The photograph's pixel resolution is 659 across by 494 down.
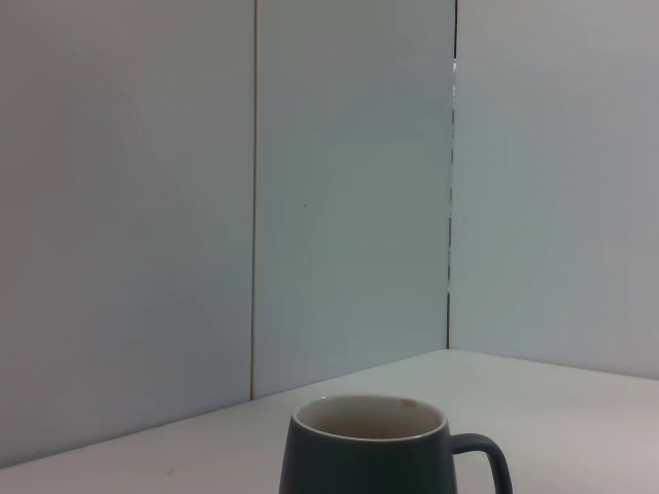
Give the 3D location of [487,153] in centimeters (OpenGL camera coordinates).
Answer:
(23.2, 13.5, -88.7)

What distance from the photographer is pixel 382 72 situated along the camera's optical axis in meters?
0.77

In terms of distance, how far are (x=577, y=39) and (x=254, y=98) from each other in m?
0.44

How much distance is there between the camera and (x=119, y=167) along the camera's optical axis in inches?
20.66

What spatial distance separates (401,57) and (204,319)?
1.391 feet

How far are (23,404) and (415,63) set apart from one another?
606mm

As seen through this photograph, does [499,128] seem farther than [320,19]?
Yes

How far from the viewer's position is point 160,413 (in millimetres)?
580

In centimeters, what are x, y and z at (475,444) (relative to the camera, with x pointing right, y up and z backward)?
(8.0, -10.3, -33.3)

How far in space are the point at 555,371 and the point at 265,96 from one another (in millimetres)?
513

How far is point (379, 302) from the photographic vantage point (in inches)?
32.15

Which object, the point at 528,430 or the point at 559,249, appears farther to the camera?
the point at 559,249

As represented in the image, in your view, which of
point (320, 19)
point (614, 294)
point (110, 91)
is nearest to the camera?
point (110, 91)

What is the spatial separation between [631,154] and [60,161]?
25.45 inches

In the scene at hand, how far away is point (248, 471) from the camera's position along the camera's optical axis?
0.47m

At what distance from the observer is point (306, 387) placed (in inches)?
28.35

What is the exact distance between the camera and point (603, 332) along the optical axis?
815mm

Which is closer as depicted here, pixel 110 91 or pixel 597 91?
pixel 110 91

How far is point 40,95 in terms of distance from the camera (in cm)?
47.2

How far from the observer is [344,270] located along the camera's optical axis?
0.76m

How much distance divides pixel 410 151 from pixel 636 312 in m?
0.35

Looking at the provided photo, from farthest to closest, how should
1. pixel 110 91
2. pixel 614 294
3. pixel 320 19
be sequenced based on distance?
pixel 614 294, pixel 320 19, pixel 110 91

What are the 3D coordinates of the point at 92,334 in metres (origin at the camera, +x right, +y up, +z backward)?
(-0.190, -0.071, -0.522)
